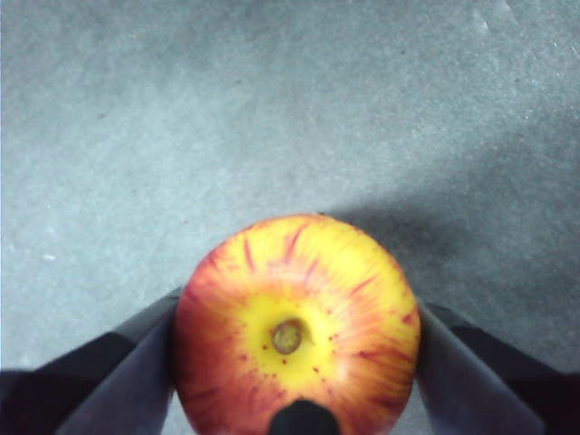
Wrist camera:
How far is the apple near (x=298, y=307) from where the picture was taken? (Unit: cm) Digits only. 9.5
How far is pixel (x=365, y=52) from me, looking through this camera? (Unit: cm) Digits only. 16.0
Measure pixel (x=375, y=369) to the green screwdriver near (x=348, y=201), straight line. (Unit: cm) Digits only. Not in view.
